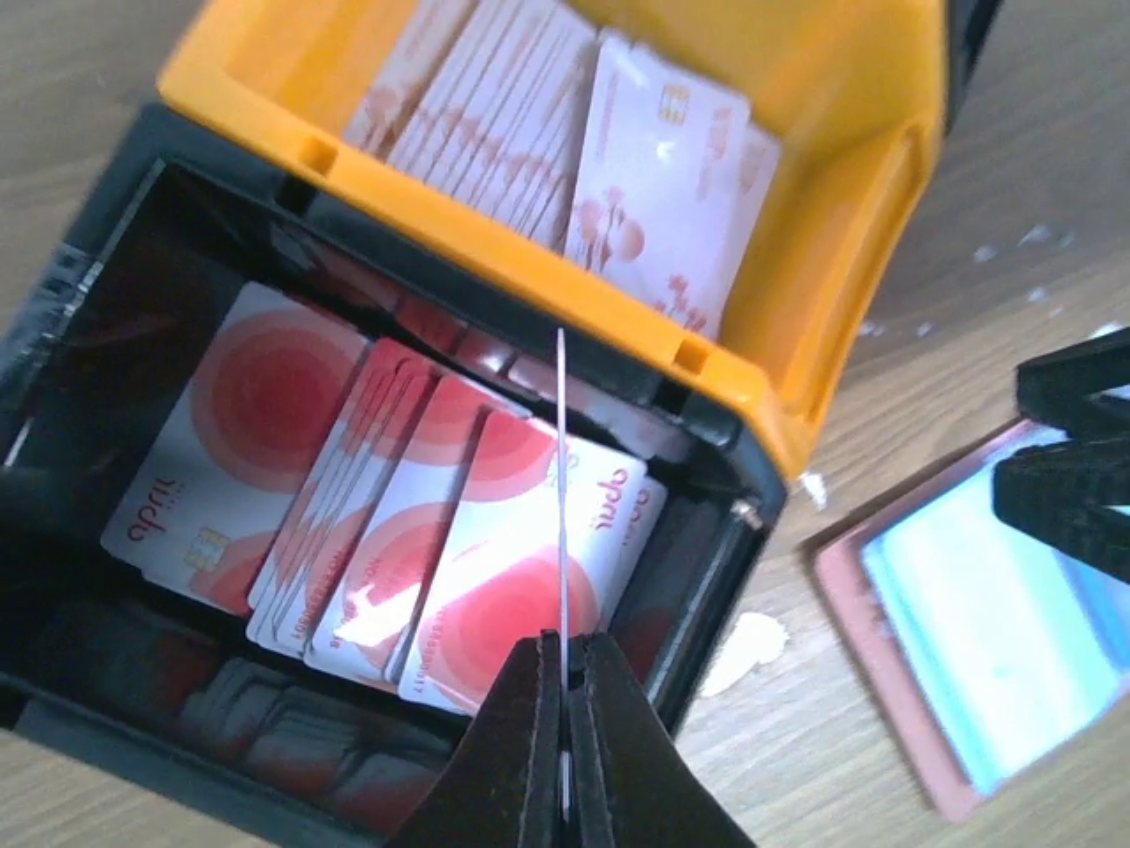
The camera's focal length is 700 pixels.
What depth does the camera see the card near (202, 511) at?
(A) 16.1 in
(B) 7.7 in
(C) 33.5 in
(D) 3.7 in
B
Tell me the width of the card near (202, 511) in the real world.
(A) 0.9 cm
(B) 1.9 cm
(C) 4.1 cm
C
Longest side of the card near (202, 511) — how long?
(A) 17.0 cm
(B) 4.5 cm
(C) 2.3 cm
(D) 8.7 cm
D
